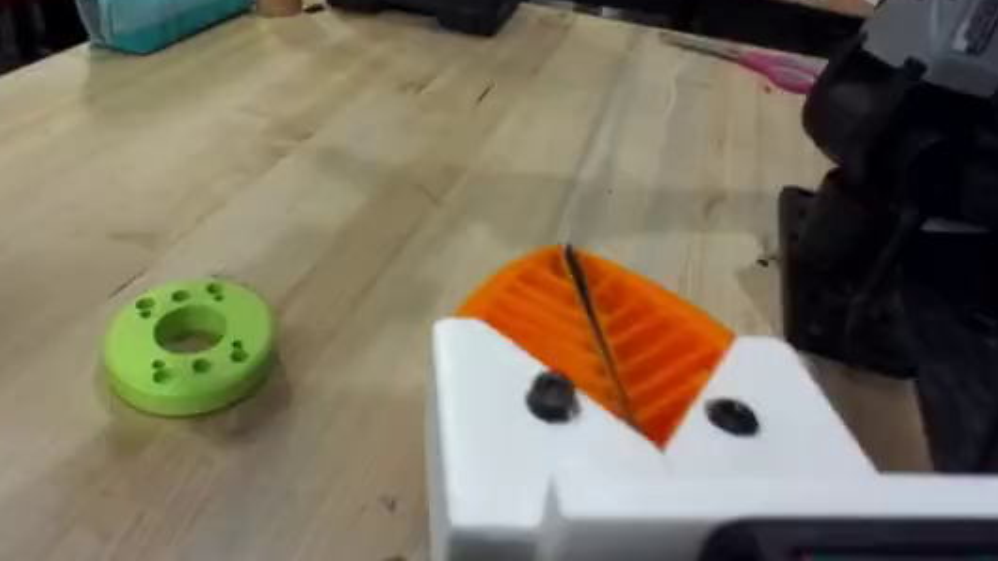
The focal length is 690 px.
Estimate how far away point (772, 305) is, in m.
0.44
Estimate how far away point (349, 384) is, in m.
0.36
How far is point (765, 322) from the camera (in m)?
0.43
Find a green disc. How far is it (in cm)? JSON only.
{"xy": [187, 356], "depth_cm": 34.7}
